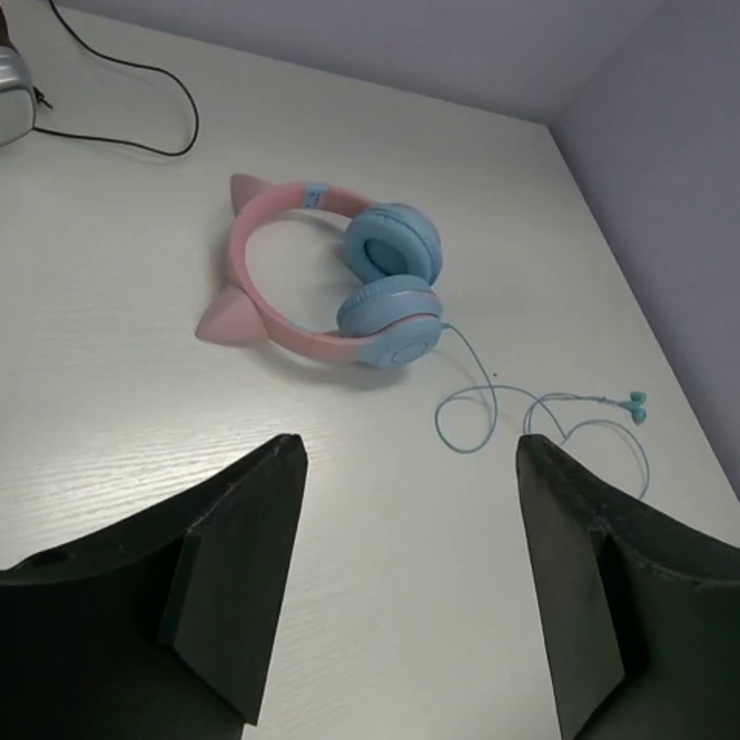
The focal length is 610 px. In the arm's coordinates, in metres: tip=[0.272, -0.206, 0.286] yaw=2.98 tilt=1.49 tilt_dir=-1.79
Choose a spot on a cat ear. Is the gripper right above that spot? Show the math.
Cat ear: pixel (230, 322)
Where the gripper would land: (161, 631)
Error right in the image ≈ -0.003 m
Error up in the image ≈ 0.211 m
Image right, in the arm's axes = (cos(yaw), sin(yaw)) = (cos(2.98), sin(2.98)) = (-0.987, 0.161)
Image up, in the arm's axes = (-sin(yaw), cos(yaw)) = (-0.161, -0.987)
Move = error right × image right + error up × image up = -0.003 × (-0.987, 0.161) + 0.211 × (-0.161, -0.987) = (-0.031, -0.209) m
Goal = tip + move = (0.272, -0.206) + (-0.031, -0.209) = (0.241, -0.415) m
Distance to move = √((-0.031)² + (-0.209)²) = 0.211 m
Lined up (within 0.02 m)? 0.211 ≥ 0.02, so no
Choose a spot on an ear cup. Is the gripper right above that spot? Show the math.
Ear cup: pixel (390, 239)
Where the gripper would land: (161, 631)
Error right in the image ≈ 0.101 m
Error up in the image ≈ 0.311 m
Image right, in the arm's axes = (cos(yaw), sin(yaw)) = (cos(2.98), sin(2.98)) = (-0.987, 0.161)
Image up, in the arm's axes = (-sin(yaw), cos(yaw)) = (-0.161, -0.987)
Move = error right × image right + error up × image up = 0.101 × (-0.987, 0.161) + 0.311 × (-0.161, -0.987) = (-0.150, -0.291) m
Goal = tip + move = (0.272, -0.206) + (-0.150, -0.291) = (0.122, -0.497) m
Distance to move = √((-0.150)² + (-0.291)²) = 0.327 m
Lined up (within 0.02 m)? 0.327 ≥ 0.02, so no
